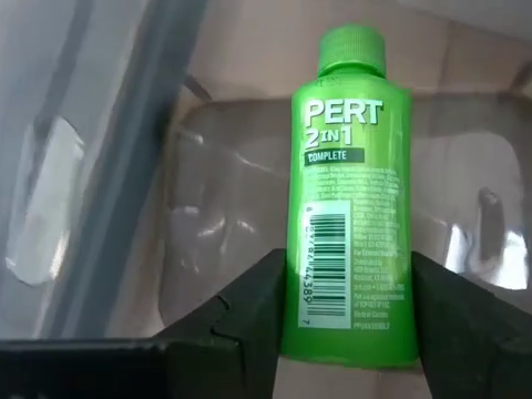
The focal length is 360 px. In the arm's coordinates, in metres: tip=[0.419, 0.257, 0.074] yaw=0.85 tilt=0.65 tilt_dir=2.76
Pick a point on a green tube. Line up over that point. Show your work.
Green tube: pixel (348, 327)
Spot straight below the gripper: (344, 266)
Error right in the picture ≈ 0.004 m
Error up in the picture ≈ -0.017 m
Picture right, in the arm's axes = (cos(yaw), sin(yaw)) = (cos(0.85), sin(0.85)) = (0.660, 0.751)
Picture up, in the arm's axes = (-sin(yaw), cos(yaw)) = (-0.751, 0.660)
Move = error right · picture right + error up · picture up = 0.004 · (0.660, 0.751) + (-0.017) · (-0.751, 0.660) = (0.015, -0.008) m
Goal = tip + move = (0.419, 0.257) + (0.015, -0.008) = (0.434, 0.249) m
Distance to move = √(0.015² + (-0.008)²) = 0.017 m
Already lined up (within 0.02 m)? 0.017 < 0.02, so yes
